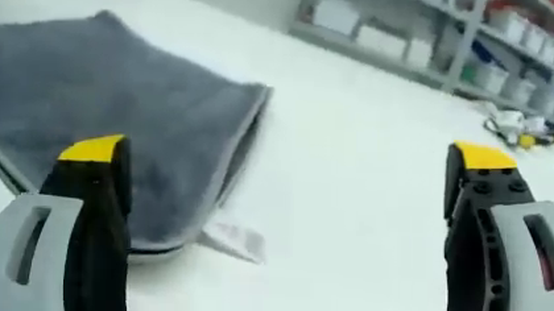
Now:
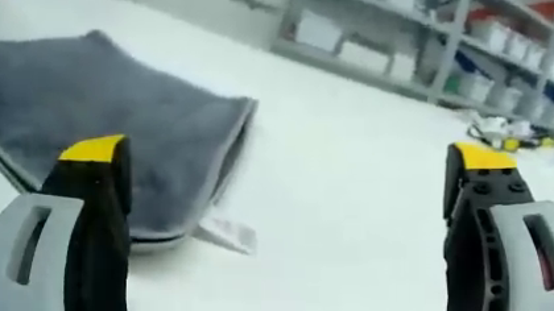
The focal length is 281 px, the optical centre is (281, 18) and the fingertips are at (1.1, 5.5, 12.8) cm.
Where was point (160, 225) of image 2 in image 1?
[159, 235]
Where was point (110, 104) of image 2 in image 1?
[117, 90]
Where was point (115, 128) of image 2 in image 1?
[121, 118]
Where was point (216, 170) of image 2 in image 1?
[224, 169]
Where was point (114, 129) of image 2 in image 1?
[119, 120]
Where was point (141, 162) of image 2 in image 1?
[143, 158]
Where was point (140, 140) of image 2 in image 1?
[145, 131]
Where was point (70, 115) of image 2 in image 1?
[70, 104]
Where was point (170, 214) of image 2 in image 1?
[170, 222]
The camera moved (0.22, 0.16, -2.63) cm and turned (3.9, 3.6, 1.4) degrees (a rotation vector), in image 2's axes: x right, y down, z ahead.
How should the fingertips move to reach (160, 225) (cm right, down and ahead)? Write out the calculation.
Match in image 1: (159, 235)
Lens distortion: too large to triangulate
Depth: about 13.3 cm
Right of the camera: about -7.9 cm
Down from the camera: about 13.5 cm
From the fingertips = (right, down, depth) - fingertips = (-7.9, 13.5, 13.3) - (1.1, 5.5, 12.8) = (-9.0, 8.0, 0.5) cm
If I closed now, would that point be between the fingertips? no
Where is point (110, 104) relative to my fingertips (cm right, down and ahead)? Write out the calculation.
Match in image 1: (117, 90)
Lens distortion: too large to triangulate
Depth: about 26.9 cm
Right of the camera: about -19.8 cm
Down from the camera: about 10.0 cm
From the fingertips = (right, down, depth) - fingertips = (-19.8, 10.0, 26.9) - (1.1, 5.5, 12.8) = (-20.9, 4.5, 14.1) cm
If I closed now, would that point be between the fingertips? no
